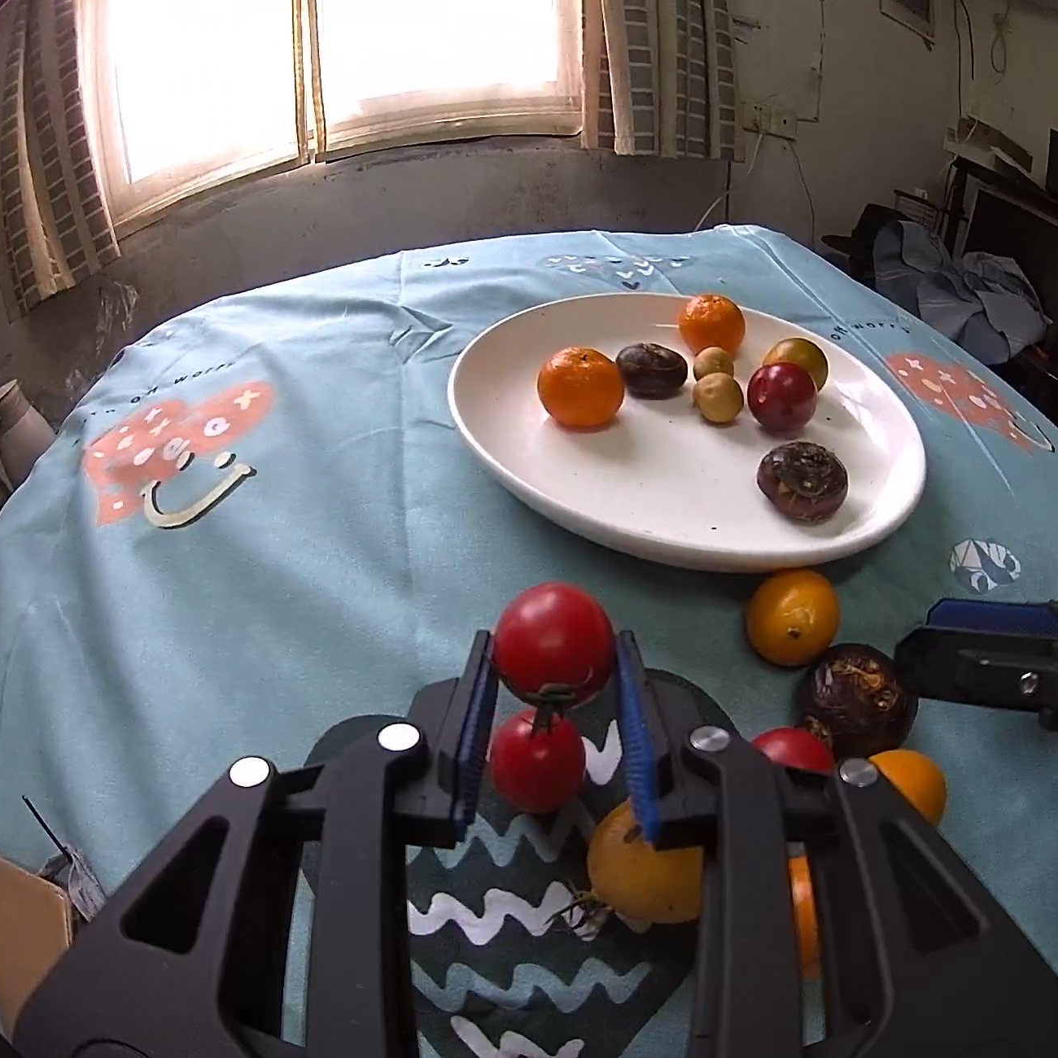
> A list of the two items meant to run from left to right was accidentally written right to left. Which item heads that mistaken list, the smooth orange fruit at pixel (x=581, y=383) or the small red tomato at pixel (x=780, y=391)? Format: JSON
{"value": "the small red tomato"}
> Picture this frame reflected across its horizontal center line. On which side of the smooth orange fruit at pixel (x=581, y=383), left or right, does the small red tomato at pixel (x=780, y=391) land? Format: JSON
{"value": "right"}
